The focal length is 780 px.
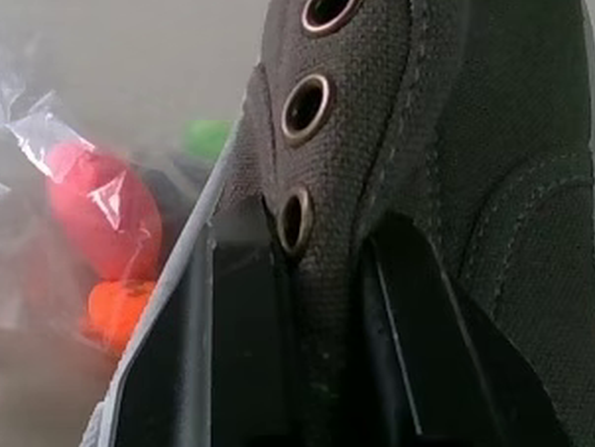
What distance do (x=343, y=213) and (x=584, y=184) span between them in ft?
0.153

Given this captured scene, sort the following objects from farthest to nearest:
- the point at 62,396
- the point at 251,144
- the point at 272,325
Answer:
the point at 62,396 > the point at 251,144 > the point at 272,325

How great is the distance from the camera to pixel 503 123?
4.15 inches

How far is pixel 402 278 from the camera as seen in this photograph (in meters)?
0.073

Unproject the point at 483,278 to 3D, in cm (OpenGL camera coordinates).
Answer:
(2.4, -0.7, -10.5)

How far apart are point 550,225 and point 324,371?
0.152 ft

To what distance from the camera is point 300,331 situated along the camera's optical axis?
0.076 m

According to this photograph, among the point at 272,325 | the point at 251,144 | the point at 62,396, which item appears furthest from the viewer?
the point at 62,396

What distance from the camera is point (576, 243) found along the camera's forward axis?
10.9 centimetres

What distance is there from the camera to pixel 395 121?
0.078 metres

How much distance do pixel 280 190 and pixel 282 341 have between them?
2.2 centimetres

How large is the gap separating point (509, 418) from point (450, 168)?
1.69 inches

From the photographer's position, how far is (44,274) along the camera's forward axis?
0.347 m

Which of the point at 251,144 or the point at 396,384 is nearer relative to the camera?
the point at 396,384

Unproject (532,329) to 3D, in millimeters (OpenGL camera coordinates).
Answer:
(30, -14, -104)

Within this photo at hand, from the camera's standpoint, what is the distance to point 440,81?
0.262 feet

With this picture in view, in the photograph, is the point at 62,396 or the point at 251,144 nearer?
the point at 251,144

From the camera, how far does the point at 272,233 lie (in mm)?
79

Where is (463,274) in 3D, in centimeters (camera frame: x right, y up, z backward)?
(2.2, -0.7, -10.4)

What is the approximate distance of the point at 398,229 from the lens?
81 mm
